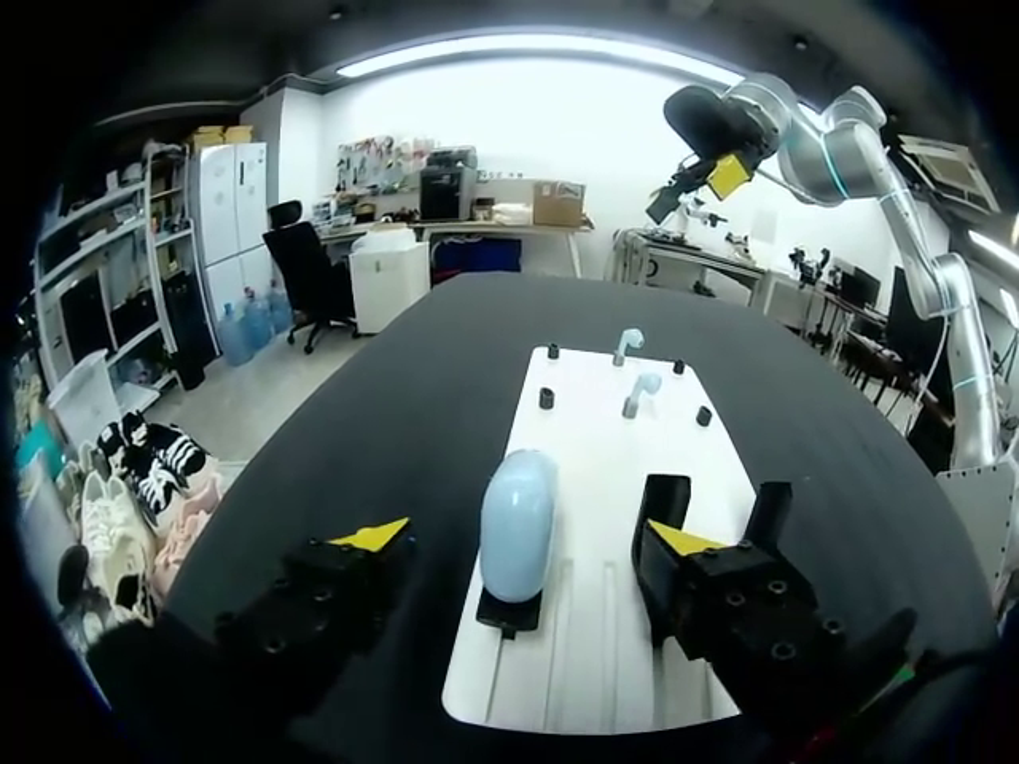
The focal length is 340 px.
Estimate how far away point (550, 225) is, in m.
2.168
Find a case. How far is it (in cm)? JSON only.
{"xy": [518, 522], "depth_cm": 9.6}
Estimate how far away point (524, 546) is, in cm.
9.5
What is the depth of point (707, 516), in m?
0.160
